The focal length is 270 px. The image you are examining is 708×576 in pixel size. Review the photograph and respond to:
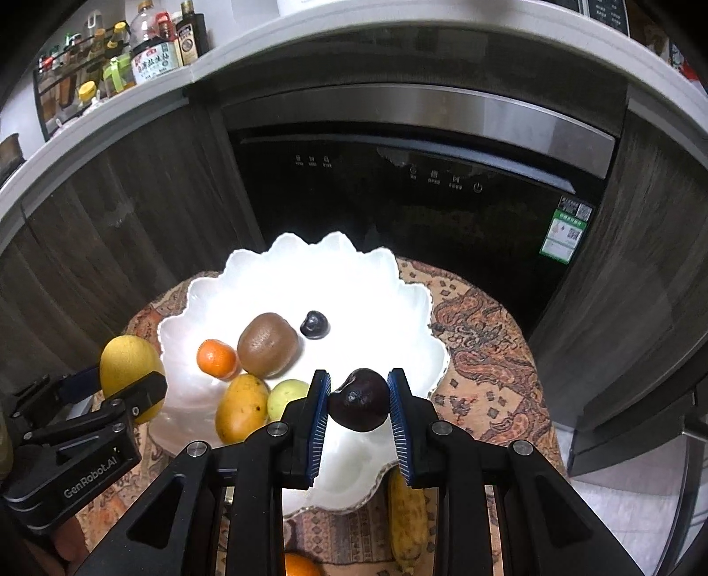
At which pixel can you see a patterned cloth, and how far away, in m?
(482, 337), 0.275 m

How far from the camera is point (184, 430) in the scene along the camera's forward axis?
199 millimetres

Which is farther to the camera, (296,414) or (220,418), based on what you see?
(220,418)

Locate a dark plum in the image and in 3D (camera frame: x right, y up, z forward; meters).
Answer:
(359, 406), at (0.001, -0.039, 0.101)

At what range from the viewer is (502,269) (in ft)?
1.129

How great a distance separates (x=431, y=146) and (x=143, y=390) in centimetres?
35.8

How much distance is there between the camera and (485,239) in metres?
0.328

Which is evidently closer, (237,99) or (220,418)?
(220,418)

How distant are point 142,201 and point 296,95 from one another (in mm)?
323

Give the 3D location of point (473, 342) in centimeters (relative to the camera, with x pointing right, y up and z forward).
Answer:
(12.5, -3.9, 27.3)

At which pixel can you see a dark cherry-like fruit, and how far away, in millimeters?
(314,329), 278 millimeters

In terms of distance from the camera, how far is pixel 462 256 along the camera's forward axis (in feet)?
1.214

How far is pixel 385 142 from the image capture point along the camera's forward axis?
0.986ft

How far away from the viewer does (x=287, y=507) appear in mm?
145

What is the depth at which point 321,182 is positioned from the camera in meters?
0.403

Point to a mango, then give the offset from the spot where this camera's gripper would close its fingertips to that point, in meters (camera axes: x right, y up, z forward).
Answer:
[241,413], offset (-0.101, -0.057, 0.079)

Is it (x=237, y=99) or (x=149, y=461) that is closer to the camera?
(x=149, y=461)

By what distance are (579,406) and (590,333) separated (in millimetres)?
270

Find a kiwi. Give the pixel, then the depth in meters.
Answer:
(268, 344), 0.239 meters

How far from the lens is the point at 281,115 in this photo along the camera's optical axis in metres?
0.330

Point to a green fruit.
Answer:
(286, 399)

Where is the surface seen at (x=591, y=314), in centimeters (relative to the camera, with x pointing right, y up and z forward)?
(34.7, -1.3, 29.4)

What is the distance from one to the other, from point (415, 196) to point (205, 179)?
0.419 meters
